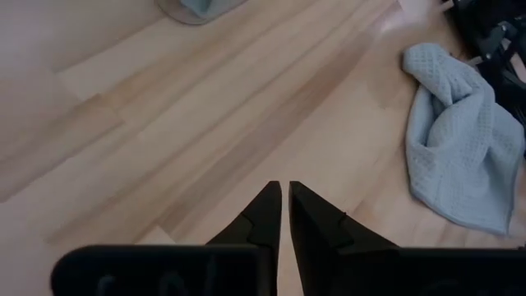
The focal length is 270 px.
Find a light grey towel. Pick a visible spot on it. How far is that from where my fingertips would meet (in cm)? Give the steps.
Where the fingertips would meet: at (289, 197), depth ≈ 11.0 cm
Light grey towel: at (464, 136), depth ≈ 34.9 cm
Forward = object depth − fingertip depth = 34.9 − 11.0 = 23.9 cm
Right of the fingertips ≈ 25.5 cm
Down from the fingertips ≈ -3.7 cm
Straight-line distance = √(forward² + right² + down²) = √(23.9² + 25.5² + (-3.7)²) = 35.1 cm
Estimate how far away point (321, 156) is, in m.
0.271
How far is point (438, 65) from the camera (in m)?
0.345
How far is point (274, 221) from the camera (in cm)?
7.1
